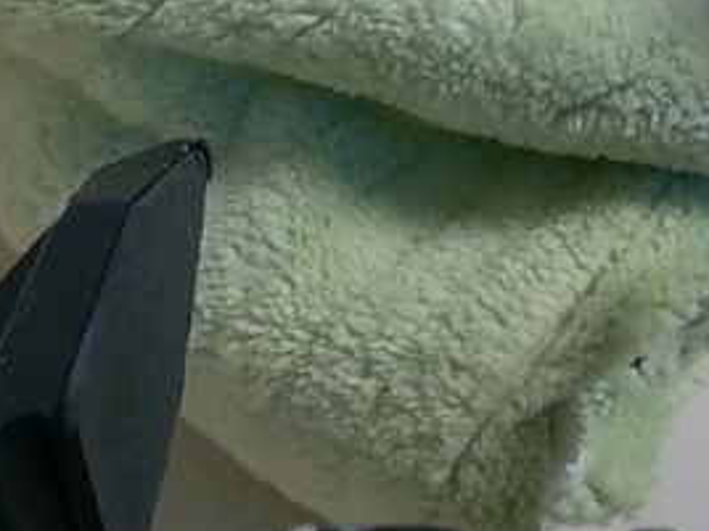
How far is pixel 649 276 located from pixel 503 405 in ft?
0.09

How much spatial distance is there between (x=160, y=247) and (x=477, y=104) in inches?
2.20

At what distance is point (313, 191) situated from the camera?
0.503 ft

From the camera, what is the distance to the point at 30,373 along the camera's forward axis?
3.19 inches

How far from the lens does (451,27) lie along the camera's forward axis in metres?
0.14

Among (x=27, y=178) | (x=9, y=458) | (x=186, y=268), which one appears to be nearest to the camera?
(x=9, y=458)

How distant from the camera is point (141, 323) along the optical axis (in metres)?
0.10

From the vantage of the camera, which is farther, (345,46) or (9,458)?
(345,46)

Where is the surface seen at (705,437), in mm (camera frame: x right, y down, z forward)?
(69, 34, 206)

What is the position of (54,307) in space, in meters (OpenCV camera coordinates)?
(-0.024, 0.003, 0.087)

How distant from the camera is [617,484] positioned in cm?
15.4

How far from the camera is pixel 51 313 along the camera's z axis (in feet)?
0.28

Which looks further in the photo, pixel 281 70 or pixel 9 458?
pixel 281 70

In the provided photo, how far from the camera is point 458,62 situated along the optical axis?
0.460 ft

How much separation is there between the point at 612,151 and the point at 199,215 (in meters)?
0.06

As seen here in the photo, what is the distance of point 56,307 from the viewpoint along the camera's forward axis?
87 mm

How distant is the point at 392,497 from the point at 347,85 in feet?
0.19

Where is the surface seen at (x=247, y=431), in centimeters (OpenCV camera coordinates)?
(-1.5, 2.4, 15.7)

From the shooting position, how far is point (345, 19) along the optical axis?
0.465 feet

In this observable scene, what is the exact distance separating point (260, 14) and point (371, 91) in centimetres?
1.9

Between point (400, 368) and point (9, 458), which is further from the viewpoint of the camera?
point (400, 368)

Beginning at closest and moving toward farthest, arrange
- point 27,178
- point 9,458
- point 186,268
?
point 9,458 → point 186,268 → point 27,178

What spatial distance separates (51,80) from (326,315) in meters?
0.06
